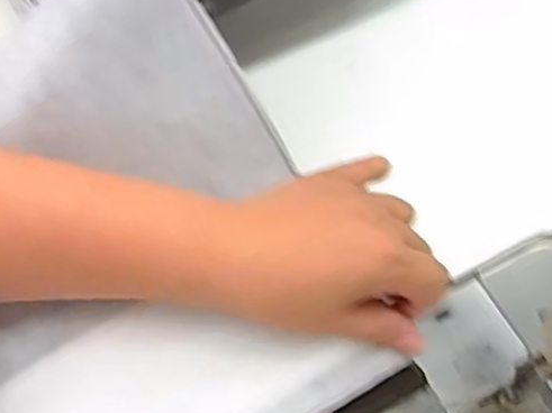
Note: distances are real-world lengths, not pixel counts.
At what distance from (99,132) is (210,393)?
0.499ft

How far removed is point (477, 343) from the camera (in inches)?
16.09

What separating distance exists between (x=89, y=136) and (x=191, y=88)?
0.060 meters

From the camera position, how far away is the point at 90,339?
34.6 centimetres

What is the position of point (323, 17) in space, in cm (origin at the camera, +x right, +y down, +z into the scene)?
(2.7, -12.7, 49.3)

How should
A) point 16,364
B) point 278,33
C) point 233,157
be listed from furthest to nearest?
point 278,33
point 233,157
point 16,364

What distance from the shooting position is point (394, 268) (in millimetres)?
349

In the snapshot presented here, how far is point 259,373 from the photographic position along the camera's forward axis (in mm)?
361

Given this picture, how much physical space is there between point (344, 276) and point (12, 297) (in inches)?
6.61

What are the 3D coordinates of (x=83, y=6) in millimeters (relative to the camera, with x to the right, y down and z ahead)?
(-99, -103, 343)

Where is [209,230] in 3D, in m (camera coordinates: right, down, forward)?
(-0.034, 0.012, 0.332)

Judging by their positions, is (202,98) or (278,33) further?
(278,33)

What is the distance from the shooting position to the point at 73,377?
0.338 metres

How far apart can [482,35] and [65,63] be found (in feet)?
1.010

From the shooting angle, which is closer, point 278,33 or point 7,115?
point 7,115

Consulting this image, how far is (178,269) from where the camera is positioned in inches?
12.92

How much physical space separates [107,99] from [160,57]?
35mm

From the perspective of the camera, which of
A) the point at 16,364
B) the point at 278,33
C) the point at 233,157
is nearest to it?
the point at 16,364

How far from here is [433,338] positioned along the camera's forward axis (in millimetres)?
405

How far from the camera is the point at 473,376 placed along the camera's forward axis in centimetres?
39.8

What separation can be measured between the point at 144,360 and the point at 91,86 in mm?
149

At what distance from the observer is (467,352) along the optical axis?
404mm

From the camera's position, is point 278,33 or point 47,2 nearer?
point 47,2
